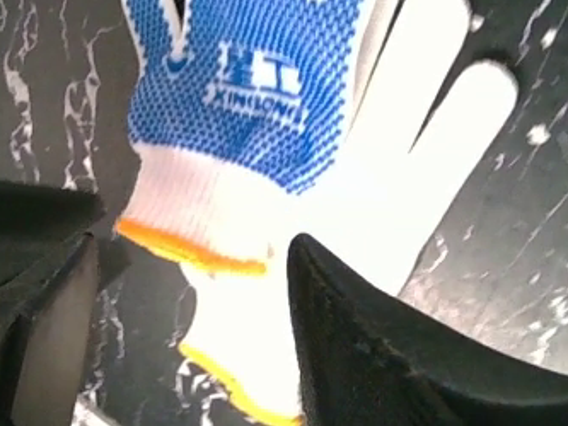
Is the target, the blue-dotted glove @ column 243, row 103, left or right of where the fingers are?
right
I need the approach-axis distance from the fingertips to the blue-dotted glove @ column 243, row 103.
5.6 inches
